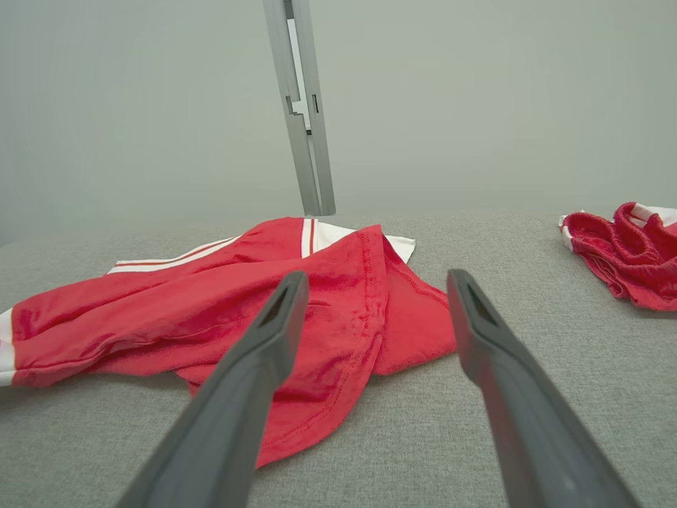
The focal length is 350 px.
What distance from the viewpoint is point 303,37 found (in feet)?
2.165

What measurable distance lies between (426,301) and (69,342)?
10.55 inches

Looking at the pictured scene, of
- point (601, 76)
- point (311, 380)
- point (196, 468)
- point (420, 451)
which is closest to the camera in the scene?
point (196, 468)

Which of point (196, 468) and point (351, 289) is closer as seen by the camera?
point (196, 468)

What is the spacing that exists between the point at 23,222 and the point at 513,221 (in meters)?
1.203

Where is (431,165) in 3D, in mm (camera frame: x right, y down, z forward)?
(202, -191, 737)

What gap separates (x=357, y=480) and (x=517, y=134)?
709 mm

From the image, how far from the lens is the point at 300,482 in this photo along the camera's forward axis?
193mm

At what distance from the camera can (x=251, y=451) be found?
69mm

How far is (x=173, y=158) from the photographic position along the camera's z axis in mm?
818

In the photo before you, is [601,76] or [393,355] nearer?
[393,355]

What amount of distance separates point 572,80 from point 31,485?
0.889 metres

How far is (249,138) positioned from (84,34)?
0.375 metres

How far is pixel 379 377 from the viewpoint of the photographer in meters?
0.239

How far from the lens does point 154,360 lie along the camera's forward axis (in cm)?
24.9

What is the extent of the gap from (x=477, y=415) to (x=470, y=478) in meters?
0.037

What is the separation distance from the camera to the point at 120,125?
795mm

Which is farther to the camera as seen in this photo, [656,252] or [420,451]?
[656,252]

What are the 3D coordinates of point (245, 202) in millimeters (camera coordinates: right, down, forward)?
(-222, -124, 847)

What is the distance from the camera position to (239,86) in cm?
71.9

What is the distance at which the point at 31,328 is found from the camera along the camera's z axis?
297 mm

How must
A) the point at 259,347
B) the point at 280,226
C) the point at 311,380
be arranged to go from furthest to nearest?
1. the point at 280,226
2. the point at 311,380
3. the point at 259,347

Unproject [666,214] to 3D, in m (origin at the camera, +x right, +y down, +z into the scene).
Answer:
(0.337, -0.041, 0.326)
